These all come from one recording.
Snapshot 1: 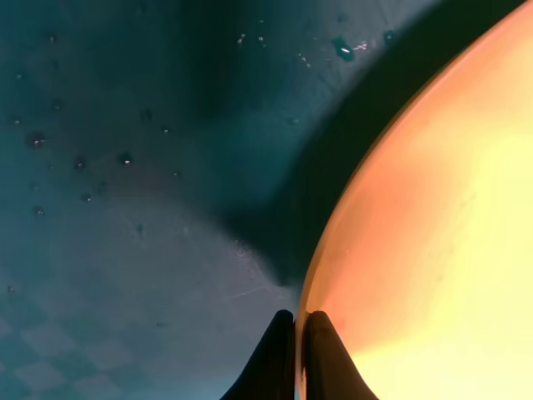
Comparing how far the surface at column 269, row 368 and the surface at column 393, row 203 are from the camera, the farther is the surface at column 393, row 203.
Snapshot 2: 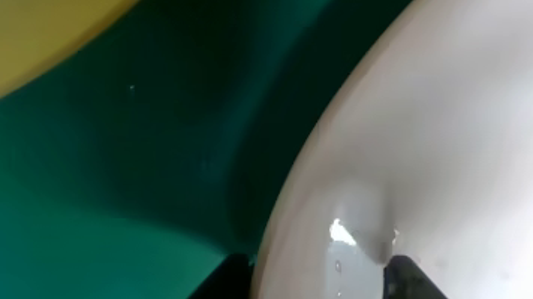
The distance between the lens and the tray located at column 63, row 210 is 101 millimetres.
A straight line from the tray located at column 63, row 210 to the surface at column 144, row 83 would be 32 millimetres long.
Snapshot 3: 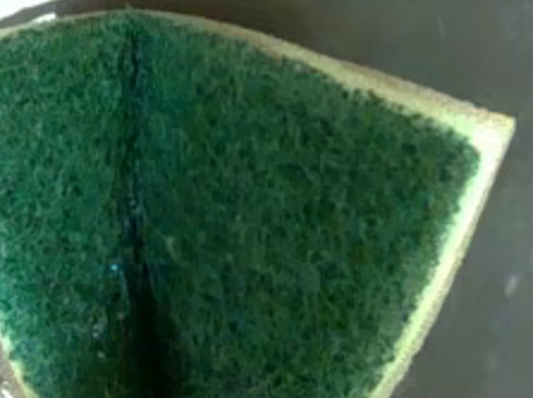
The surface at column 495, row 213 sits 132 millimetres from the camera.
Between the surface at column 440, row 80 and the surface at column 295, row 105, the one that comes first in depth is the surface at column 295, row 105.
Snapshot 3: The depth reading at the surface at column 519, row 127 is 129 millimetres.
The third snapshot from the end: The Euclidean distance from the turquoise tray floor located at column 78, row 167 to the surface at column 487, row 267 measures 123 millimetres.
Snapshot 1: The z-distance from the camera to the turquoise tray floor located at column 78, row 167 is 90 millimetres.
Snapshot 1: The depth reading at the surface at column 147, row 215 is 95 millimetres.
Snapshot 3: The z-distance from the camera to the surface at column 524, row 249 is 135 millimetres.
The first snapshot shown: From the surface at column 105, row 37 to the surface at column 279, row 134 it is 41 millimetres.
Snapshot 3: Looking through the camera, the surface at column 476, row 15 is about 124 millimetres away.
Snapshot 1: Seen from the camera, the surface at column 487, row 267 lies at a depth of 112 millimetres.
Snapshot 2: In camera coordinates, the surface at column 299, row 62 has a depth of 87 millimetres.
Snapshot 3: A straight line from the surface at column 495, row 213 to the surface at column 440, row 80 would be 24 millimetres long.
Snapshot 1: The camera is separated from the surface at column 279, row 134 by 86 millimetres.
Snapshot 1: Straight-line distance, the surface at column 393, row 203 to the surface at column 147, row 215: 66 millimetres.
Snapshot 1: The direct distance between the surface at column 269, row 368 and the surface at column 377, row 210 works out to 52 millimetres.
